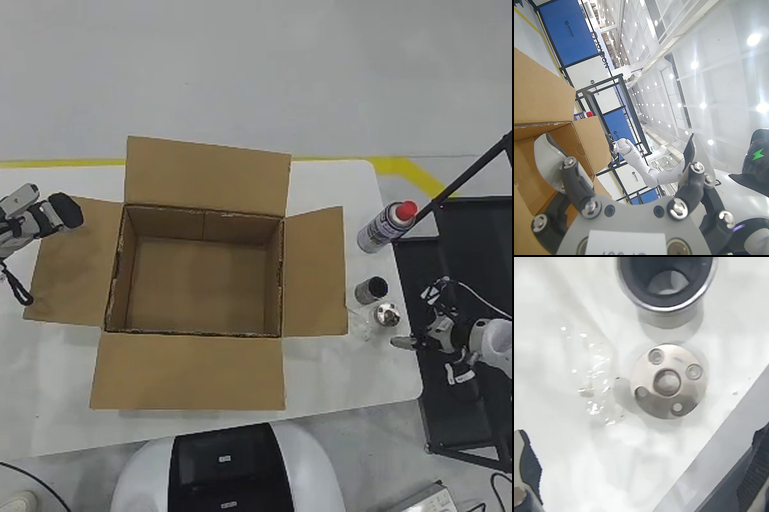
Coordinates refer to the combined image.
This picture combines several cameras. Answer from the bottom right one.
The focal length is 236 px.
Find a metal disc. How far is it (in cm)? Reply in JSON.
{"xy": [667, 380], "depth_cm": 17.6}
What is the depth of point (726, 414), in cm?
19.6
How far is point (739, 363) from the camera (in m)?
0.185
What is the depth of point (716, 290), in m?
0.174
